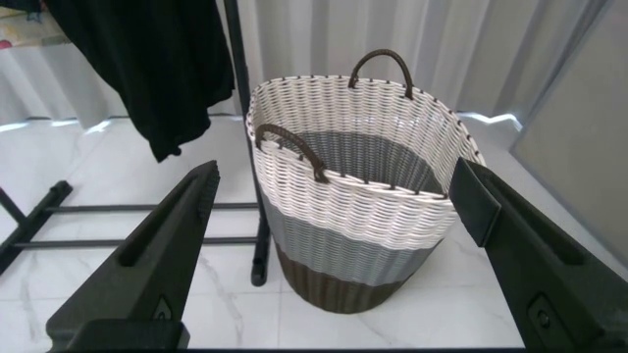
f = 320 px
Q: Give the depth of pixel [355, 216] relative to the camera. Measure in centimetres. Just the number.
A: 51.4
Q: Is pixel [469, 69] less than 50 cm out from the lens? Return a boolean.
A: False
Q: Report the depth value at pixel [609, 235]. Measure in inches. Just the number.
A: 36.6
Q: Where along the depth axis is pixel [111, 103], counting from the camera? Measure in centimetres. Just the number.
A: 144.8
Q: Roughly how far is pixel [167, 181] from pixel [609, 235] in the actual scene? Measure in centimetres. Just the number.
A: 143.3
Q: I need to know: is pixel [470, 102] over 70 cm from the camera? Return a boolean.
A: True
